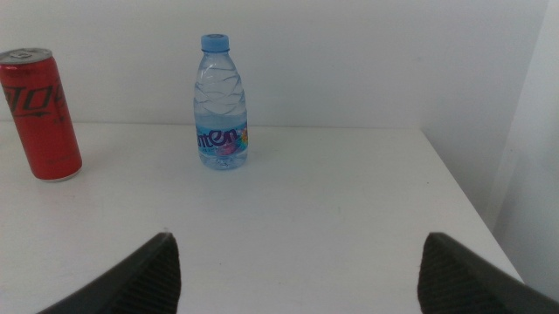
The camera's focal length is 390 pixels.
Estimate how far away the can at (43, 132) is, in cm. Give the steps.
Actual size ~ 15.9 cm
Opposite edges: (21, 48), (56, 180)
Apparent size = sqrt((56 - 21)**2 + (180 - 48)**2) = 137 px
Distance from the camera = focal length * actual size / apparent size = 390 * 15.9 / 137 = 45.3 cm
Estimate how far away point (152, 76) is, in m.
0.62
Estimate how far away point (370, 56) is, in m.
0.60
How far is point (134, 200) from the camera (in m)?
0.46
